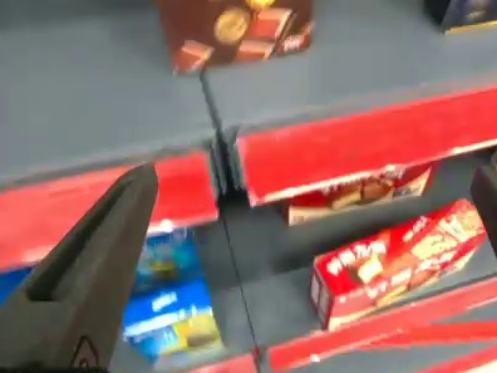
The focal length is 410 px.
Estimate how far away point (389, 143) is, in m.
0.26
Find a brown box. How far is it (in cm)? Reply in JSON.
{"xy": [235, 8], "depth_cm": 23.4}
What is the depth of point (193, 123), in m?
0.23
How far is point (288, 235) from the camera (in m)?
0.67
